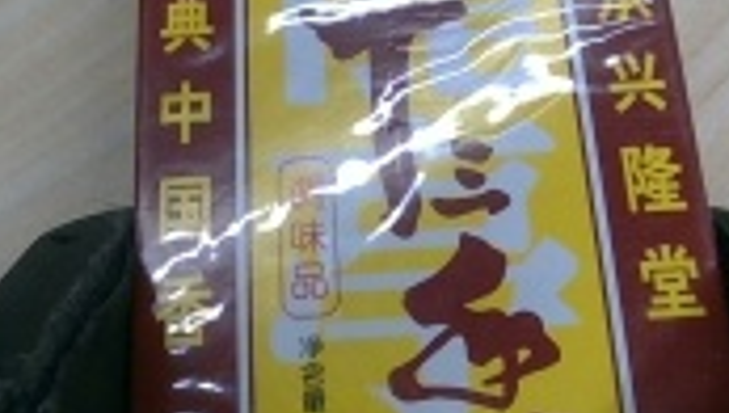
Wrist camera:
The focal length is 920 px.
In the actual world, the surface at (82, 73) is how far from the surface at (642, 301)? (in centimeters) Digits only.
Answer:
8.7
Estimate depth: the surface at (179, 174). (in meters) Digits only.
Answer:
0.086
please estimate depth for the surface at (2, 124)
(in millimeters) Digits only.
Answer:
129
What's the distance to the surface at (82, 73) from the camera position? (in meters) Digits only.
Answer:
0.131
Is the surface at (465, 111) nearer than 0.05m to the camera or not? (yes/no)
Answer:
No
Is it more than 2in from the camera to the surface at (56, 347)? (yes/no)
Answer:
Yes
